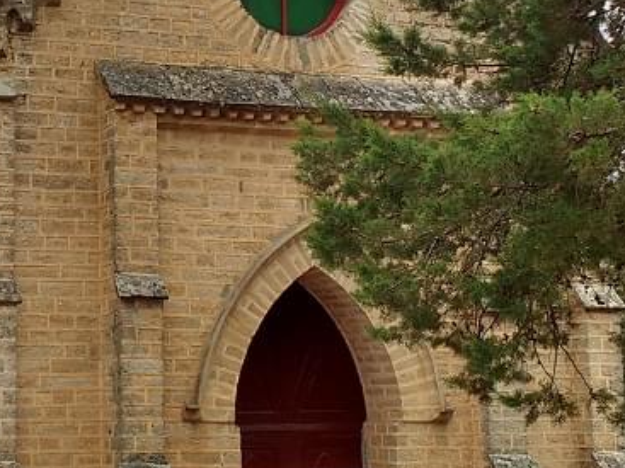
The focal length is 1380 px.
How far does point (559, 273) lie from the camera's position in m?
9.32

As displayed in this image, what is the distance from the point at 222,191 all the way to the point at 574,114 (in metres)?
6.18

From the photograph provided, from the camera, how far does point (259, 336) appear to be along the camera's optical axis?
593 inches

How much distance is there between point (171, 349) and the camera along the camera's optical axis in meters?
13.7

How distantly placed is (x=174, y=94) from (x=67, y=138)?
118 centimetres

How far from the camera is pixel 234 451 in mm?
13918

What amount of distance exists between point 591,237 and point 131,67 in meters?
6.46

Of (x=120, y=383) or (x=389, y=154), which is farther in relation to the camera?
(x=120, y=383)

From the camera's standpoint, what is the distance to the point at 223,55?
14.7 m

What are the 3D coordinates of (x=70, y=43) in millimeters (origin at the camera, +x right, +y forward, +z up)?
(-2465, 13942, 1956)

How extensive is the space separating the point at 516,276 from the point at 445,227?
563mm

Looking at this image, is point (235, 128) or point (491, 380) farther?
point (235, 128)

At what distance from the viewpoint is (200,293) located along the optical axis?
1394 cm

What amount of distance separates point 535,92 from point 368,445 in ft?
20.7

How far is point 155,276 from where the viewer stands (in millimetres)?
13444

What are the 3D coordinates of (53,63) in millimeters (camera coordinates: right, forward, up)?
(-2620, 13828, 1734)

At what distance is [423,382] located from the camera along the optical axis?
14.9m

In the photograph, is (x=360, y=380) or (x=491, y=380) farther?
(x=360, y=380)

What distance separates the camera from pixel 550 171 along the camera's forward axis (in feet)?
28.8

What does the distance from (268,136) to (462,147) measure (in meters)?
5.50

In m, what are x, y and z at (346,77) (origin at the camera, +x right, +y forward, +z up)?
(0.35, 15.25, 1.71)
